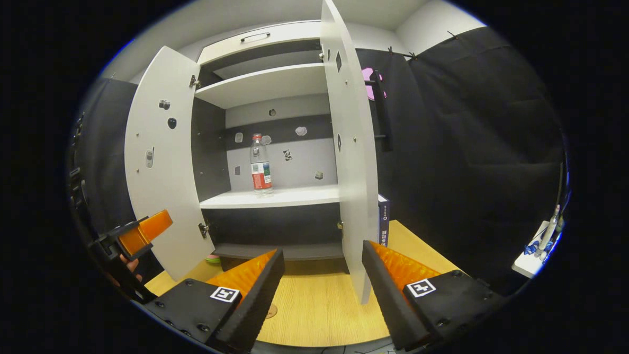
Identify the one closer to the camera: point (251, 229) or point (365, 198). point (365, 198)
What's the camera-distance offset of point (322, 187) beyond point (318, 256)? 0.160 m
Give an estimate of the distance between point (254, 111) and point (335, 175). 0.537 m
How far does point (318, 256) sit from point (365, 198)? 0.447 m
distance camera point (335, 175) 0.803 m
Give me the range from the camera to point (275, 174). 0.798 m
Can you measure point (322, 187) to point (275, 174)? 0.249 m
